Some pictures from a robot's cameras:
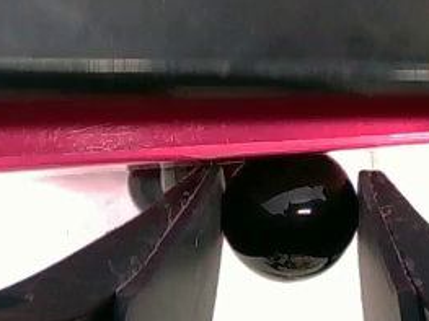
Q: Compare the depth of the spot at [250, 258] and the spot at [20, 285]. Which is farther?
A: the spot at [250, 258]
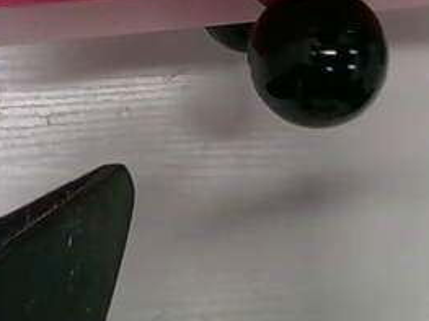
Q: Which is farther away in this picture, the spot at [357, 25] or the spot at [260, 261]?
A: the spot at [260, 261]
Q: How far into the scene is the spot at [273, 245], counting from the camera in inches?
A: 9.1 inches
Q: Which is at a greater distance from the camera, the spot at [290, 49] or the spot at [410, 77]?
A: the spot at [410, 77]
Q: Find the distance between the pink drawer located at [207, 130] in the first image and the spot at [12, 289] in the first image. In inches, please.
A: 2.1 inches
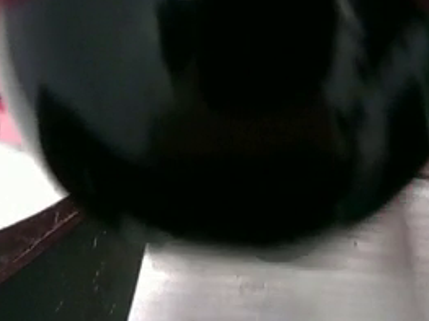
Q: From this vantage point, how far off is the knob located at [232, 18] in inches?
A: 2.8 inches
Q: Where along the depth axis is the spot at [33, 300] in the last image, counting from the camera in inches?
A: 3.8 inches
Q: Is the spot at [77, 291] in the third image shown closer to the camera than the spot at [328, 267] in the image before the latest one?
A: yes
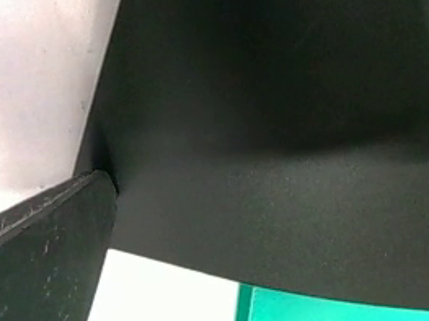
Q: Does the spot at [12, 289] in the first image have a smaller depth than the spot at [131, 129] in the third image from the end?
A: yes
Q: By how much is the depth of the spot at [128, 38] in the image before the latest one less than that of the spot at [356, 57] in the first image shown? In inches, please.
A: 1.5 inches
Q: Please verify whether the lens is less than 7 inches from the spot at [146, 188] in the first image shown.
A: no
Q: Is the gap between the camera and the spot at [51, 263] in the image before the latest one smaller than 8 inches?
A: yes
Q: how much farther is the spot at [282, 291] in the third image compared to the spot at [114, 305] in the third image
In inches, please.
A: 2.2 inches
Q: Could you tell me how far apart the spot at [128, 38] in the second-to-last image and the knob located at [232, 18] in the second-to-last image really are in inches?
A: 0.5 inches
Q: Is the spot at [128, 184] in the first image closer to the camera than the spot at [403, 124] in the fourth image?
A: no
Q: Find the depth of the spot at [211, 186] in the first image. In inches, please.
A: 5.2 inches
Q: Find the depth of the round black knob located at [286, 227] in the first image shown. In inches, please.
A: 5.3 inches
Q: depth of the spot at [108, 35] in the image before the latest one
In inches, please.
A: 3.0 inches
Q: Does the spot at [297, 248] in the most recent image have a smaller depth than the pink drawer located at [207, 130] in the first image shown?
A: no
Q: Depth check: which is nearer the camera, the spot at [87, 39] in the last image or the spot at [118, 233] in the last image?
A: the spot at [87, 39] in the last image
